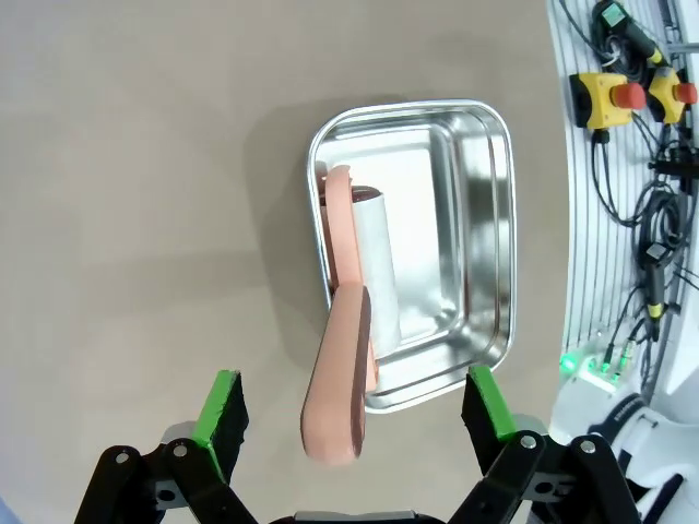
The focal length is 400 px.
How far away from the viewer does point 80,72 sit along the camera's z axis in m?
0.184

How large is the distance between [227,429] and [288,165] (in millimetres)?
173

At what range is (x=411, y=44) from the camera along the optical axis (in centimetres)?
24.4

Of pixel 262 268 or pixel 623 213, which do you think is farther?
pixel 623 213

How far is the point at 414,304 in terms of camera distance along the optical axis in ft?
0.973

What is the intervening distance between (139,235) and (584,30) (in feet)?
2.092

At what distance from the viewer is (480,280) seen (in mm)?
285

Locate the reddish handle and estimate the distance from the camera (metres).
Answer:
[341,382], 0.133 metres

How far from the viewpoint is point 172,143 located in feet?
0.711

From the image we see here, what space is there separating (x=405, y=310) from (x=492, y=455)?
198mm

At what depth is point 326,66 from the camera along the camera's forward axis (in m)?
0.232

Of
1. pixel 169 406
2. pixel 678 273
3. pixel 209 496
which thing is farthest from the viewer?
pixel 678 273

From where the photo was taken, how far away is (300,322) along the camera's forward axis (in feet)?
0.896

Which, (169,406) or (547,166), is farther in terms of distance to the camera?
(547,166)

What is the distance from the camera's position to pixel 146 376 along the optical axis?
0.248 metres

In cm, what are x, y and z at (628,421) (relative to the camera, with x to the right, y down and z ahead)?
(43.5, 23.9, 47.6)

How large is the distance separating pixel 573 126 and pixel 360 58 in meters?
0.408

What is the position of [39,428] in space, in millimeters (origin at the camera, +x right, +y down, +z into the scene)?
(-245, 127, 227)
